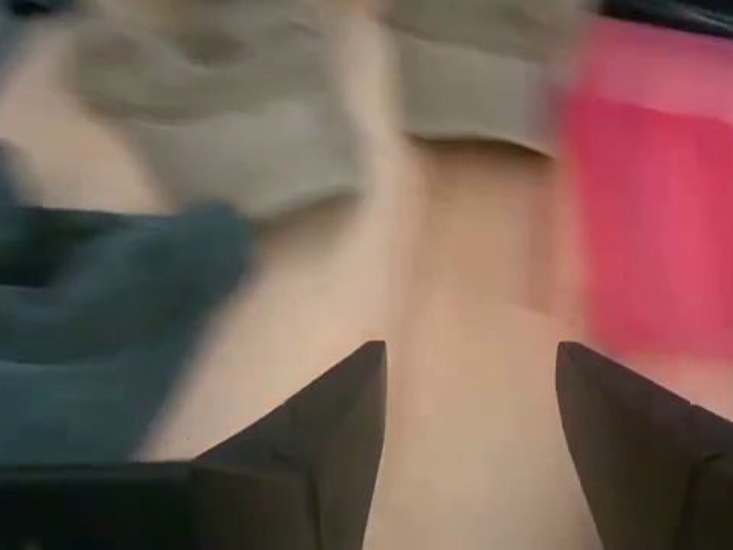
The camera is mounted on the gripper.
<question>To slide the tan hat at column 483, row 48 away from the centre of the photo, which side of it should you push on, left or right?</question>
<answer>left</answer>
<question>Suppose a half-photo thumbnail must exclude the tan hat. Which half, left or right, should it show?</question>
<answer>left</answer>
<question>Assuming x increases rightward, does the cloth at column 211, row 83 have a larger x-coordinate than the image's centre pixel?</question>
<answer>no</answer>
